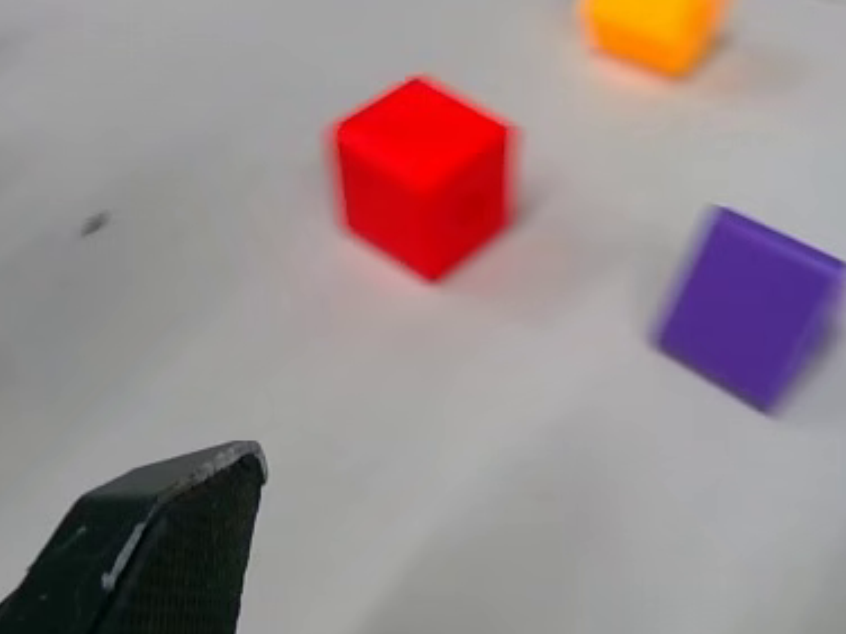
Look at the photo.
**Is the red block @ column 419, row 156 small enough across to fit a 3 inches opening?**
Yes.

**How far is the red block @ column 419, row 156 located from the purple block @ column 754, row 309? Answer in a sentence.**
A string stretched from the red block @ column 419, row 156 to the purple block @ column 754, row 309 would measure 7.4 centimeters.

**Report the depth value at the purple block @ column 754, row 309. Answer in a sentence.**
From where the picture was taken, the purple block @ column 754, row 309 is about 17.2 centimeters away.

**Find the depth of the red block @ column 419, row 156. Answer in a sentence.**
Along the camera's viewing axis, the red block @ column 419, row 156 is 18.3 centimeters out.

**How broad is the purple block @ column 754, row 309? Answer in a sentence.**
The real-world width of the purple block @ column 754, row 309 is close to 2.9 centimeters.

